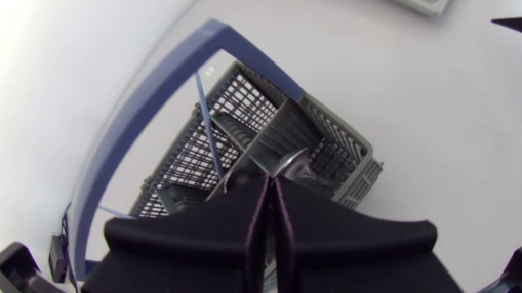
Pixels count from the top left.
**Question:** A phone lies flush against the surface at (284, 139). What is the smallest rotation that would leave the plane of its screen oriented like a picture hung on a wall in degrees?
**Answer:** 1°

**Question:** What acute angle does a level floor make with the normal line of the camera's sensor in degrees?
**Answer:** 58°

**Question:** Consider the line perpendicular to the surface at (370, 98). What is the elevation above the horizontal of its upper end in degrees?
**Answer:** 90°

